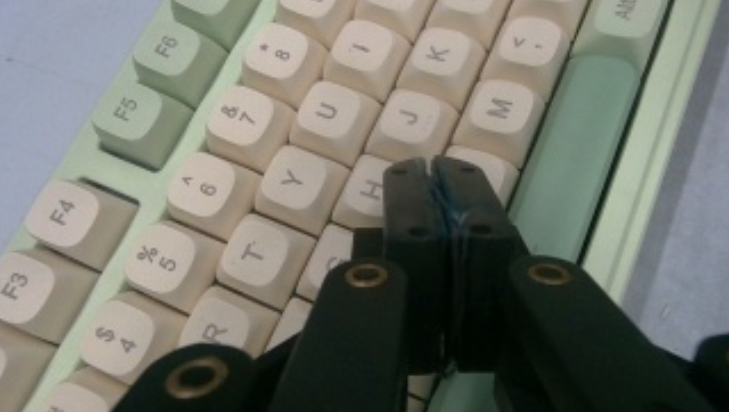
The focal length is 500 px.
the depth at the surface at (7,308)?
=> 0.113 m
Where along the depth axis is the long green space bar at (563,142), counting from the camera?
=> 0.107 m
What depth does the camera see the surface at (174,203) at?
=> 0.116 m
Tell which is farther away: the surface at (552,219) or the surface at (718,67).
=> The surface at (718,67)
